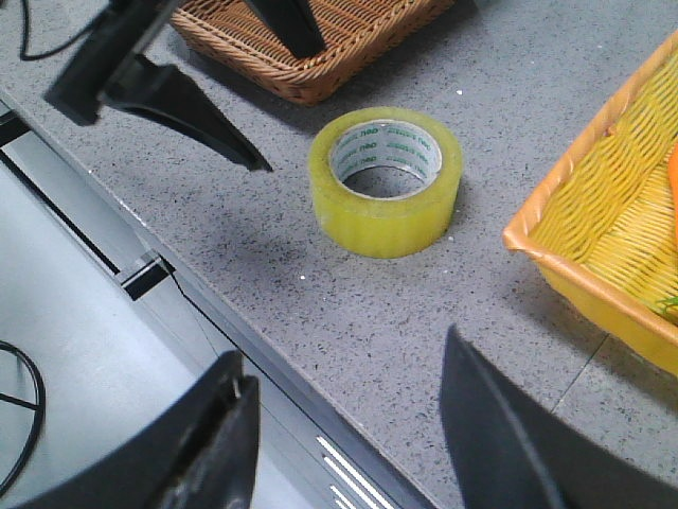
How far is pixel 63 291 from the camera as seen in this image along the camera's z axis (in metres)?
1.371

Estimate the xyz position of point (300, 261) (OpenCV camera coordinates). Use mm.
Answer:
(-26, 14, 383)

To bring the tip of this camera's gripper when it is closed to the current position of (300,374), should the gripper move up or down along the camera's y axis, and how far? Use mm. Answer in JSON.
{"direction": "down", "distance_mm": 53}

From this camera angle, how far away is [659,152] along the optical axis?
40.5 cm

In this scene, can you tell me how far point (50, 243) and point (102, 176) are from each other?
3.892 ft

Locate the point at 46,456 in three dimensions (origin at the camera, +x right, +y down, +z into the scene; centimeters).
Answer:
(-62.3, 46.1, 113.2)

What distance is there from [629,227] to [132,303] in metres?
1.219

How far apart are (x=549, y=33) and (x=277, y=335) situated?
0.414 metres

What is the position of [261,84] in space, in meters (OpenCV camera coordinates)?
(-0.068, -0.144, 0.479)

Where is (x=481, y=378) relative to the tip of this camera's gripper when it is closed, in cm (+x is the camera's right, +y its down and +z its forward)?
(2.3, -0.8, -2.3)

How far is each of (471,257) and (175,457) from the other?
328 millimetres

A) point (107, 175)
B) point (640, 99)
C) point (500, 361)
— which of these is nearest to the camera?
point (500, 361)

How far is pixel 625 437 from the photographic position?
301 mm

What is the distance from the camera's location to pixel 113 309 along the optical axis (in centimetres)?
133.1

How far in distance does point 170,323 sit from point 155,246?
36.71 inches

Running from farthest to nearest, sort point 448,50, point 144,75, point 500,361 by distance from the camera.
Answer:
point 448,50 → point 500,361 → point 144,75

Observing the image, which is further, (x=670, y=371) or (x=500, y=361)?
(x=500, y=361)

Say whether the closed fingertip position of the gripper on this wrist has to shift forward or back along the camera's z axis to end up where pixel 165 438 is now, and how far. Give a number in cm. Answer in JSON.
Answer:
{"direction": "back", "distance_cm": 3.8}

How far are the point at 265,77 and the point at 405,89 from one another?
0.139 m

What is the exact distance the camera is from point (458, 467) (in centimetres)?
10.4

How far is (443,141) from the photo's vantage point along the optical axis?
37.9 cm

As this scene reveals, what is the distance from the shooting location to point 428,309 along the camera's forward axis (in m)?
0.355

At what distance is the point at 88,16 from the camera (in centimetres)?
58.9

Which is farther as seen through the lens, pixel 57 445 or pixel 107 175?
pixel 57 445

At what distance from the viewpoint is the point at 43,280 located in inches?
54.90

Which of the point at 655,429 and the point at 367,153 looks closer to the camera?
the point at 655,429

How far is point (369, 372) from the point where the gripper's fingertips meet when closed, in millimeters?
221
